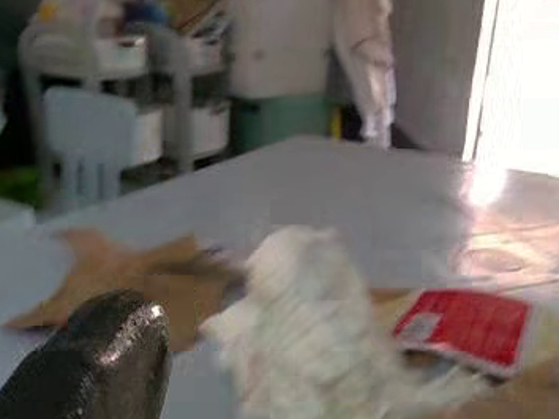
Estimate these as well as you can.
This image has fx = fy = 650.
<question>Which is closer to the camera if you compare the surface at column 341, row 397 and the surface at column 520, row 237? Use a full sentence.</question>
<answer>The nearer to the camera, of the surface at column 341, row 397 and the surface at column 520, row 237, is the surface at column 341, row 397.</answer>
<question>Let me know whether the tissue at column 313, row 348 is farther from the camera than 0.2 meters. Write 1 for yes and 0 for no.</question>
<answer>1</answer>
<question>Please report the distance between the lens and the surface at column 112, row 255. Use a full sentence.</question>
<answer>From the viewpoint of this photo, the surface at column 112, row 255 is 0.439 meters away.</answer>
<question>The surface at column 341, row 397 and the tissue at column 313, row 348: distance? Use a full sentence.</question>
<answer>The actual distance between the surface at column 341, row 397 and the tissue at column 313, row 348 is close to 0.032 meters.</answer>
